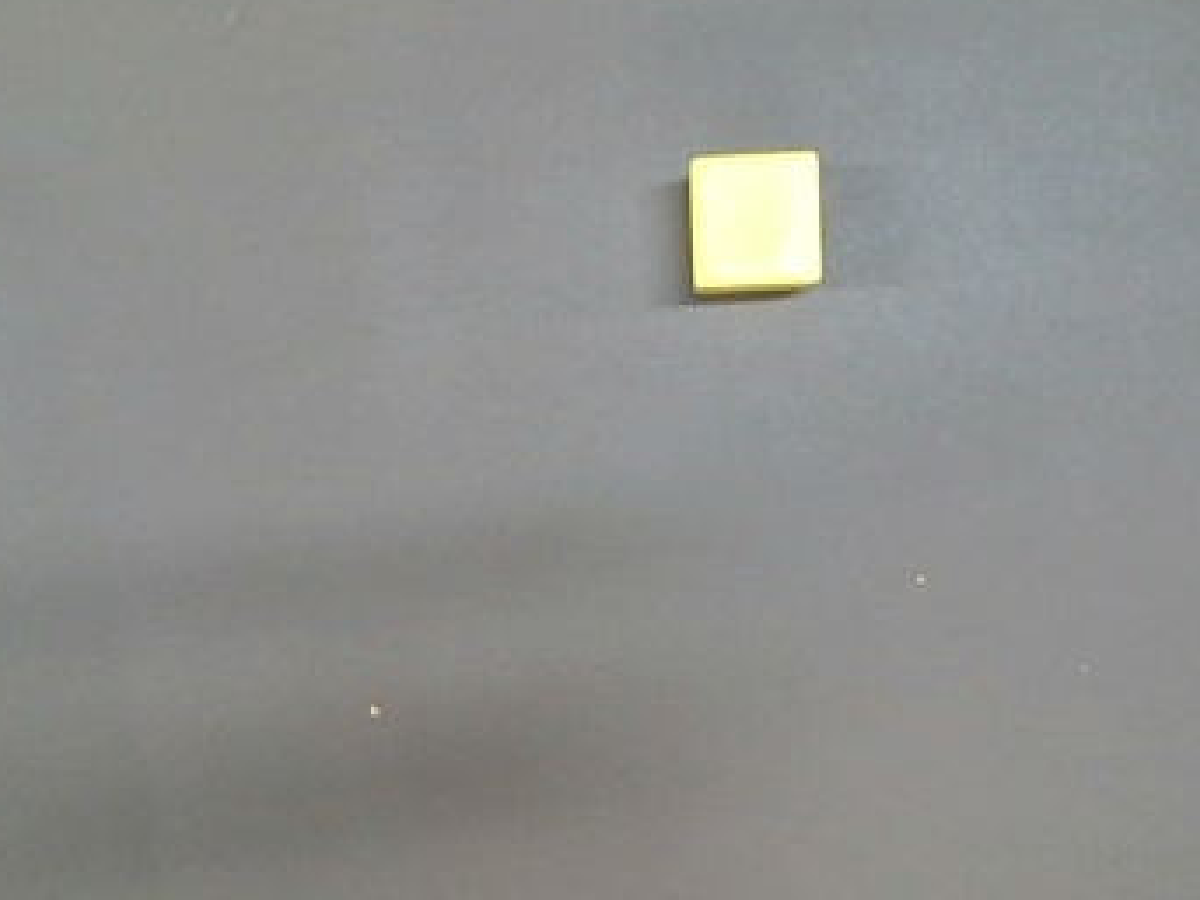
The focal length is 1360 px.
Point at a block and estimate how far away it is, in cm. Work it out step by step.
Position in the image: (750, 225)
Edge pixels: (750, 151), (758, 294)
Size in pixels = √((758 - 750)² + (294 - 151)²) = 143 px
True size ≈ 5.3 cm
Depth = focal length · true size / size in pixels = 1360 · 5.3 / 143 = 50.4 cm
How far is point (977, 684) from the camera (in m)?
0.578
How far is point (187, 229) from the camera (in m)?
0.564
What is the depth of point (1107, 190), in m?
0.547
